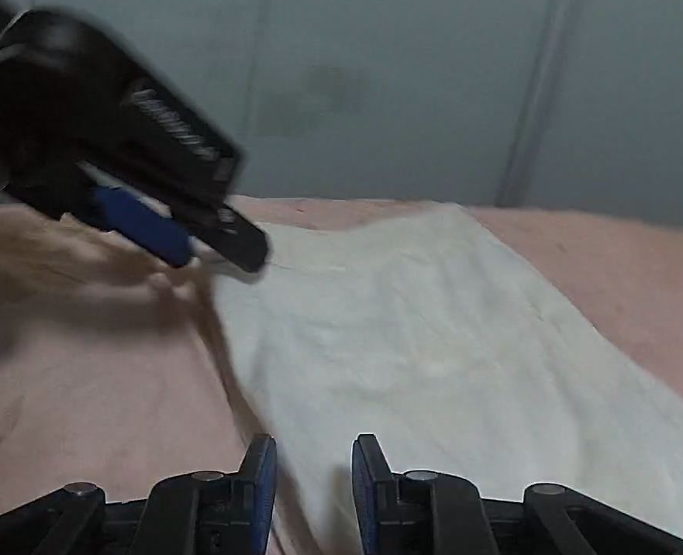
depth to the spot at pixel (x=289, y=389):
217 mm
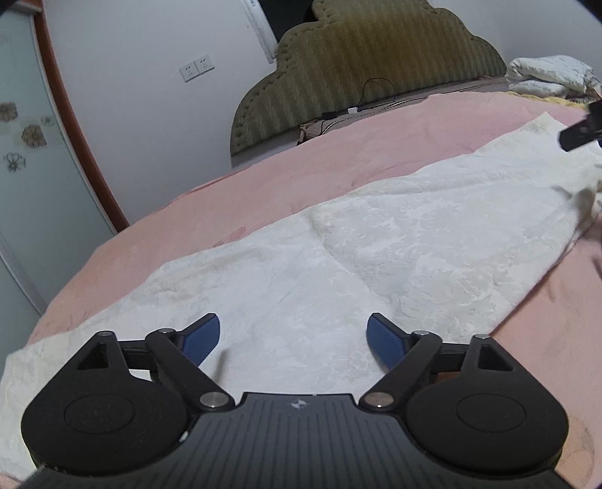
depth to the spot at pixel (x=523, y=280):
128 mm
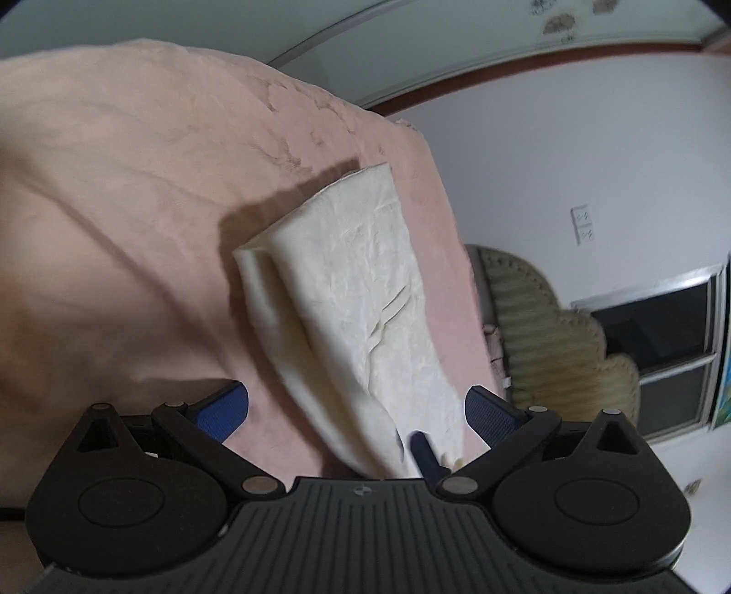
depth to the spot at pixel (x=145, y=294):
107 mm
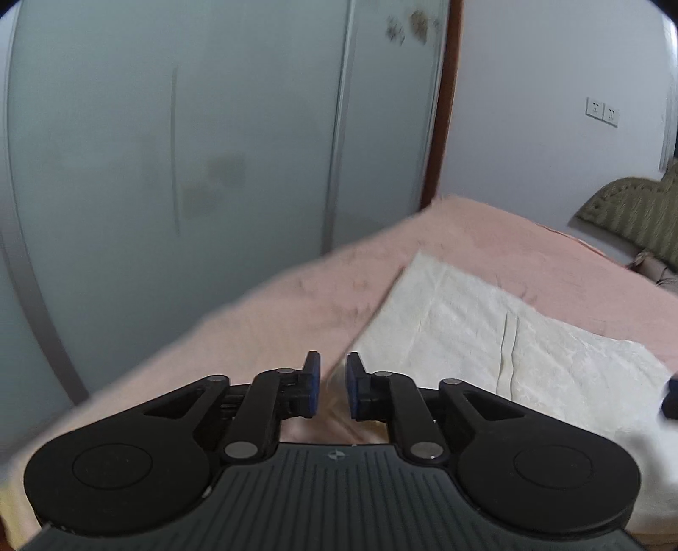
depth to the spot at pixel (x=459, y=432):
72 mm
